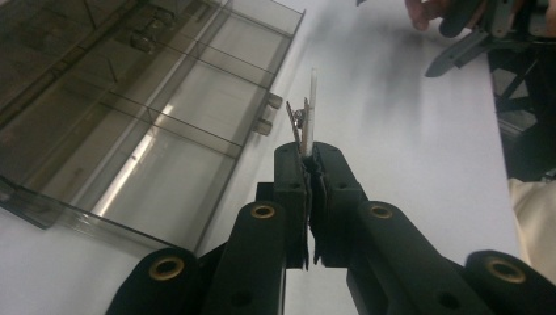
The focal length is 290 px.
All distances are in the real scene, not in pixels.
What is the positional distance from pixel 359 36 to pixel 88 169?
0.916ft

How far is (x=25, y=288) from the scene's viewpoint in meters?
0.138

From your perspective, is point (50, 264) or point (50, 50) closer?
point (50, 50)

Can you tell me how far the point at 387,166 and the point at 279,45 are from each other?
0.481 ft

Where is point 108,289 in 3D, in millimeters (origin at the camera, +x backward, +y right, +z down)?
(-145, -87, 68)

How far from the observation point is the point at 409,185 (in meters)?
0.222

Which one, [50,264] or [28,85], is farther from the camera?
[50,264]

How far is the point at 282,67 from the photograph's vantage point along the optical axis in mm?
254

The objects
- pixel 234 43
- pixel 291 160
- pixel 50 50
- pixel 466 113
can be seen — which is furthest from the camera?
pixel 466 113

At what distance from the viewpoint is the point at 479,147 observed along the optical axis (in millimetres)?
264

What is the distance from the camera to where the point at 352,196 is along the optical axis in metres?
0.079

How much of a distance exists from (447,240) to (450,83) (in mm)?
180

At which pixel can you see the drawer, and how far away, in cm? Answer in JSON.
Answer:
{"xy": [163, 124], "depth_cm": 19.8}

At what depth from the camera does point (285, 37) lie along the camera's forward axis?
0.901 feet

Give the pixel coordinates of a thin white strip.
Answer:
[312,106]

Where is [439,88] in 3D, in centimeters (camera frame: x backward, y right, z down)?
(-29.3, 16.7, -7.2)

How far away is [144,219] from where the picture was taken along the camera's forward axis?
16.5 centimetres

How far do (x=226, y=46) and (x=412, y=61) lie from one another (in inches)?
7.81

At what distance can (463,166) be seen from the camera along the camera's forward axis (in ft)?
0.810
